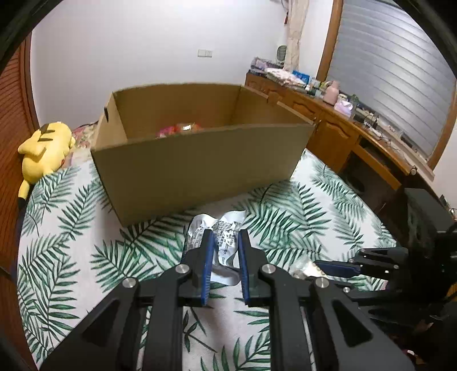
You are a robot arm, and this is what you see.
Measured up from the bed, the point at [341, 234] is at 0 inches.
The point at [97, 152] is 5 inches above the bed.
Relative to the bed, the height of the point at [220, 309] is 0 inches.
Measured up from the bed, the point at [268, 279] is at 5 inches.
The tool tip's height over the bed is 3 inches.
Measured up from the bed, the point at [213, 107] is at 2 inches.
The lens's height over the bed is 8 inches.
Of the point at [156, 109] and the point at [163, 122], the point at [163, 122] is lower.
